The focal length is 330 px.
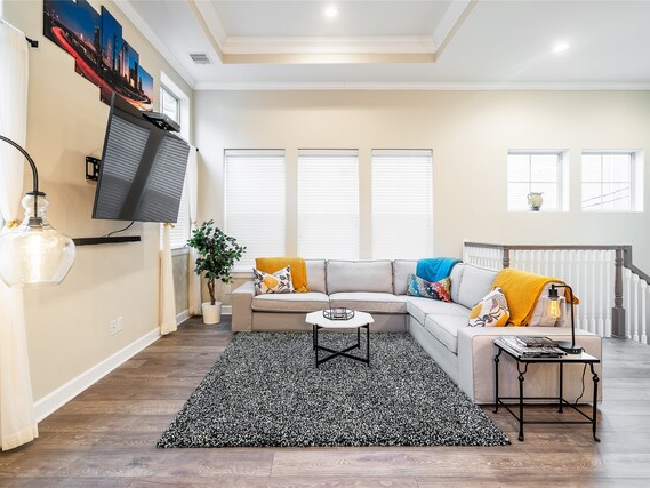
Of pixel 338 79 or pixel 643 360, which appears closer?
pixel 643 360

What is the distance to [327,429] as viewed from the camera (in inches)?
77.5

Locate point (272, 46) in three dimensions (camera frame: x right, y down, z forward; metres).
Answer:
(-0.65, -2.43, 4.08)

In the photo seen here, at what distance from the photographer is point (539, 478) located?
1.64 meters

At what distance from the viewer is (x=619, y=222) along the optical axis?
4.75m

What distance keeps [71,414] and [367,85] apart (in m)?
4.75

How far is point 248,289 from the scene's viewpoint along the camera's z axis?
408 cm

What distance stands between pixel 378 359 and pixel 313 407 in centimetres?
104

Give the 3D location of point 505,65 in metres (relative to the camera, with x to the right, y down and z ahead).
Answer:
(2.25, -2.22, 4.24)

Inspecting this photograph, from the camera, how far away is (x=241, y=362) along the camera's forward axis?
2.97m

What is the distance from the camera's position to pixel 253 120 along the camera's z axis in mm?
4699

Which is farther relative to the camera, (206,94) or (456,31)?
(206,94)

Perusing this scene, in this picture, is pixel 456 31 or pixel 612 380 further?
pixel 456 31

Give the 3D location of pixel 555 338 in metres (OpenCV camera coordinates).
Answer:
(1.58, 0.65, 2.34)

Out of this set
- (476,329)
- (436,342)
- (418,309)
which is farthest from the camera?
(418,309)

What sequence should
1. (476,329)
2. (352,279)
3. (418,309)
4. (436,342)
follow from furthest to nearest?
(352,279) → (418,309) → (436,342) → (476,329)

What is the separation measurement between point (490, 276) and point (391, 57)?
113 inches

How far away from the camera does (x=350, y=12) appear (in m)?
3.55

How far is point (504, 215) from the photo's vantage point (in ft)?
15.7

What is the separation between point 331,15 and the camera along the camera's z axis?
359 centimetres

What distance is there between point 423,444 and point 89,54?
3.57 m

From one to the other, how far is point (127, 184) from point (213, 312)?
2.27 meters

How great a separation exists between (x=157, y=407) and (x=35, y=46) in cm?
242
